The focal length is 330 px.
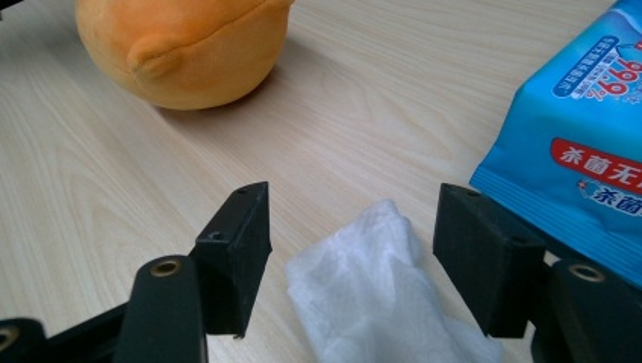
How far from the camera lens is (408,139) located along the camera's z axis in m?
0.203

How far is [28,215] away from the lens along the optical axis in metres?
0.212

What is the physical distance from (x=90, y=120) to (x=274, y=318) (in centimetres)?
23.0

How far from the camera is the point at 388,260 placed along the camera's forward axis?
134 mm

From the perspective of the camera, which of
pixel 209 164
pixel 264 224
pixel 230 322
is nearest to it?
pixel 230 322

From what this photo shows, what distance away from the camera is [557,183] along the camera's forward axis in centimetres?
13.1

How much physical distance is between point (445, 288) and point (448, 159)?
7.6cm

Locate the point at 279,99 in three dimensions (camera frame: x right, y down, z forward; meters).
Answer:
(-0.031, -0.061, 0.244)

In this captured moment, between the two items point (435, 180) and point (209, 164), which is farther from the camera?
point (209, 164)

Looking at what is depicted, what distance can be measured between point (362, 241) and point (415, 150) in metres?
0.080

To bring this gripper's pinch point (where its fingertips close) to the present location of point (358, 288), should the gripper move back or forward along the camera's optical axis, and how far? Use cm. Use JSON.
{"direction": "forward", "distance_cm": 2.1}

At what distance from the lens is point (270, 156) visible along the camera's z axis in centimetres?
21.2

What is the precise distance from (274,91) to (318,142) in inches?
2.65

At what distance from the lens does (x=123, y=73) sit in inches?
7.68

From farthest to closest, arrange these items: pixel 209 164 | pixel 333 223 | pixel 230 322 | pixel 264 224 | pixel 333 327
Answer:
pixel 209 164 → pixel 333 223 → pixel 333 327 → pixel 264 224 → pixel 230 322

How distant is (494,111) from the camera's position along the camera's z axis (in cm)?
20.7

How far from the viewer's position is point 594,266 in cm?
6.4

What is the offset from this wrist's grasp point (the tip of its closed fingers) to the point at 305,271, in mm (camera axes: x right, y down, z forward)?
(-16, 34, 34)

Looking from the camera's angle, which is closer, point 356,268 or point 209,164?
point 356,268

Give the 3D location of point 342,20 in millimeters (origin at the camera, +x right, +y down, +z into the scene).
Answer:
(20, -146, 298)

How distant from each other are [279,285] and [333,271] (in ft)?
0.115

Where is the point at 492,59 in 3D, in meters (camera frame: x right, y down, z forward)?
(0.124, -0.088, 0.236)

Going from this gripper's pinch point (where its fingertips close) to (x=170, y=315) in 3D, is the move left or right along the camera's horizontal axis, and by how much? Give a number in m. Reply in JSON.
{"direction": "left", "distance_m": 0.033}

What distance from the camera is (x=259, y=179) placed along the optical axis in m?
0.202

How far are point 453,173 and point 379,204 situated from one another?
0.057 metres

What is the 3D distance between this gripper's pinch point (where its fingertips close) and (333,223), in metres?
0.066

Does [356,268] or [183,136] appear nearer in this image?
[356,268]
